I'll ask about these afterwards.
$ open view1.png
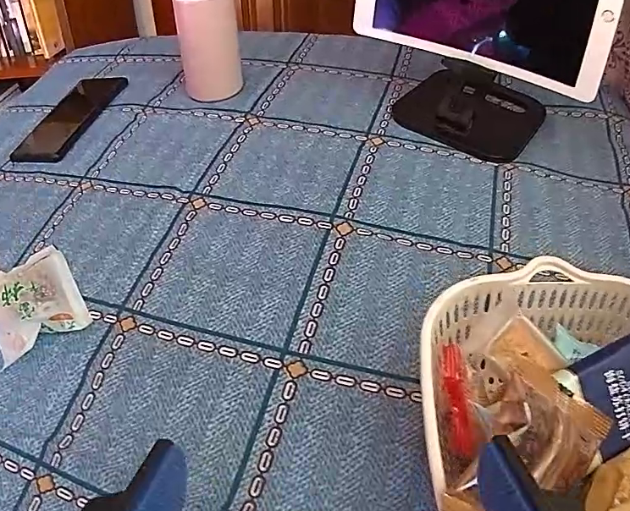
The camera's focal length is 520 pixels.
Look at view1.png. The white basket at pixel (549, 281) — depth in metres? 0.284 metres
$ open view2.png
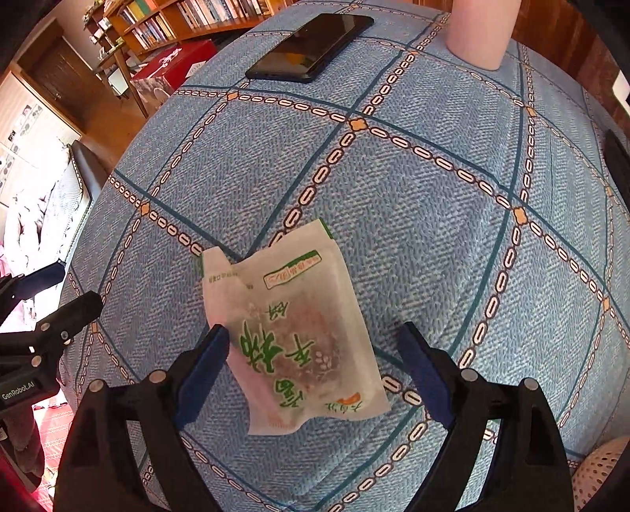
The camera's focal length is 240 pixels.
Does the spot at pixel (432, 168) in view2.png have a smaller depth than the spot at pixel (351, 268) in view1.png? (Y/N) Y
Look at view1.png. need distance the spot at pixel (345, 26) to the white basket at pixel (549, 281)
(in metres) 0.944 metres
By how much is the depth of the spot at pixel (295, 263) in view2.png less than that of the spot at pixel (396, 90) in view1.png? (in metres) 0.431 metres
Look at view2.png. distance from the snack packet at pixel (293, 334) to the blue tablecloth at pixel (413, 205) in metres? 0.094 metres
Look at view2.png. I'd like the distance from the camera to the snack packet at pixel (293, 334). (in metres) 0.101 metres
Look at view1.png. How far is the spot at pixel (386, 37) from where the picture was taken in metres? 0.467 metres
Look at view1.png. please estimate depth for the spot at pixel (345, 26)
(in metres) 1.069 metres
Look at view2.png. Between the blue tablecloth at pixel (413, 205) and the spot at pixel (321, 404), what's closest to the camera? the spot at pixel (321, 404)
